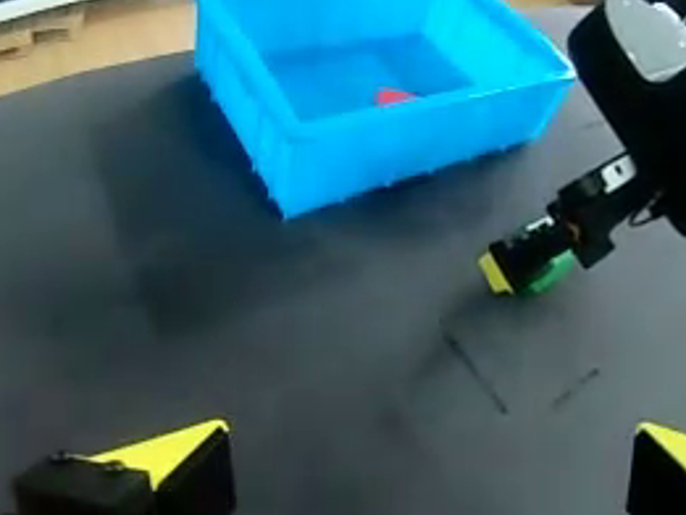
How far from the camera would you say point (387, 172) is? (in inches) 13.1 inches
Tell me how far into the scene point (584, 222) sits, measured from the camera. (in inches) 8.9 inches
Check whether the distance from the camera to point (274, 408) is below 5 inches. no
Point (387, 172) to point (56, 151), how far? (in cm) 21.4 centimetres
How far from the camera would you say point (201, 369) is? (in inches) 10.0 inches
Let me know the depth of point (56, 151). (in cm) 31.8 centimetres
